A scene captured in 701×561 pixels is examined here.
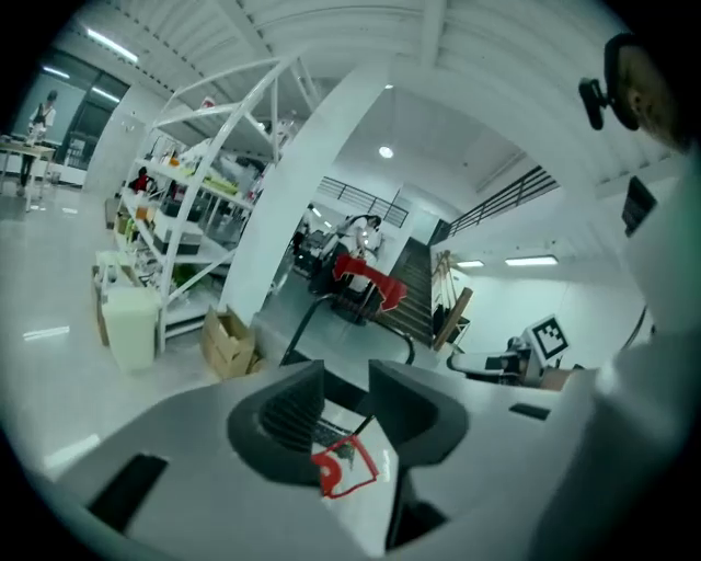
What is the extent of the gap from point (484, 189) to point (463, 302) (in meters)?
5.156

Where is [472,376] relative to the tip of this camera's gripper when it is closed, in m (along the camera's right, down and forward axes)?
(0.176, 0.088, 0.081)

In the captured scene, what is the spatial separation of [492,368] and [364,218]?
8.184ft

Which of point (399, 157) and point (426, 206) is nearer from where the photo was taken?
point (399, 157)

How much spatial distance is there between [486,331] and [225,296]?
4.545 m

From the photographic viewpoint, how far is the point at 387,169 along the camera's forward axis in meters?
6.359

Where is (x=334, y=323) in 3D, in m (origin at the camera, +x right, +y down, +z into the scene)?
(-0.156, 0.495, 1.882)

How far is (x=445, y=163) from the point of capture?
474.0 cm

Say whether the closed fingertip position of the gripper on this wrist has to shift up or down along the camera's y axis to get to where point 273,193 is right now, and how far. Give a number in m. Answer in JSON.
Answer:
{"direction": "up", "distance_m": 0.613}

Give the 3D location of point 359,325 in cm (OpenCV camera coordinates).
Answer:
(15.8, 60.2, 217.1)

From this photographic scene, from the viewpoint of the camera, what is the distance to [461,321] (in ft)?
9.502

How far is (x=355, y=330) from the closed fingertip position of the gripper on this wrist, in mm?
1944

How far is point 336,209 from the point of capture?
22.082 feet

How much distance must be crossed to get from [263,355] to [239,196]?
44.50 inches

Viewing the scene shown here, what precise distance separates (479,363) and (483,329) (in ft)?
13.982

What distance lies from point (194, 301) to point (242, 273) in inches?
20.54

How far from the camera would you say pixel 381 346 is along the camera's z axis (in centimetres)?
184.9

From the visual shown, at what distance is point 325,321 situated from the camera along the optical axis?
1.824 meters

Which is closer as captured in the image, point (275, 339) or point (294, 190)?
point (294, 190)

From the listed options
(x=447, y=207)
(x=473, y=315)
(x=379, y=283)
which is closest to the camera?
(x=379, y=283)

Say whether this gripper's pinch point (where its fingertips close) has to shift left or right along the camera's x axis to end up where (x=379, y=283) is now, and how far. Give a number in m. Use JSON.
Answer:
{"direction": "right", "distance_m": 0.338}

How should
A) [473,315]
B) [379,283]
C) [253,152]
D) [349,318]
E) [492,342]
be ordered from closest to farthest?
[253,152], [379,283], [349,318], [492,342], [473,315]

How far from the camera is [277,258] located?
3.782 feet

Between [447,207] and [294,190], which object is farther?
[447,207]

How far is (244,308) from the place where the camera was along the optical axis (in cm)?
108.6

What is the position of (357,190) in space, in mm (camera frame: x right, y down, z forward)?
(415, -3950, 6630)

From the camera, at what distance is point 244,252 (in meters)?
0.975
